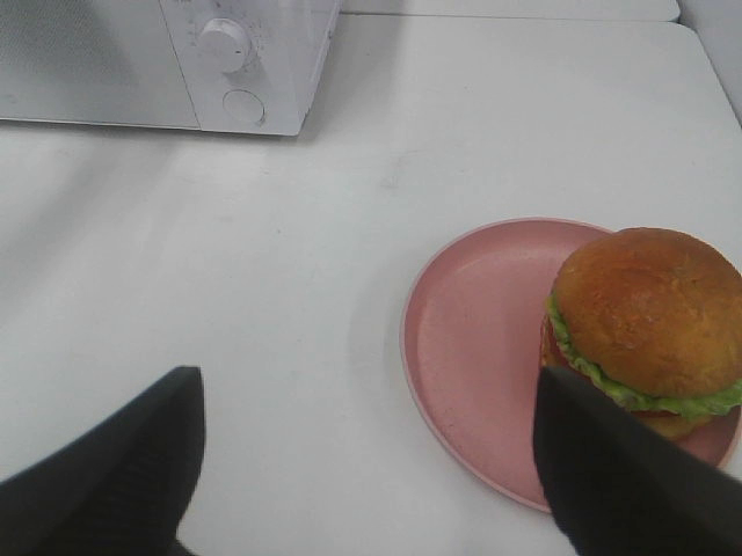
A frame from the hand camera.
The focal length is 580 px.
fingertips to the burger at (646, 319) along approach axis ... 149 millimetres
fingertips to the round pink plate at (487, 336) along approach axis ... 239 millimetres
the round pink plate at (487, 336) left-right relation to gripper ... right
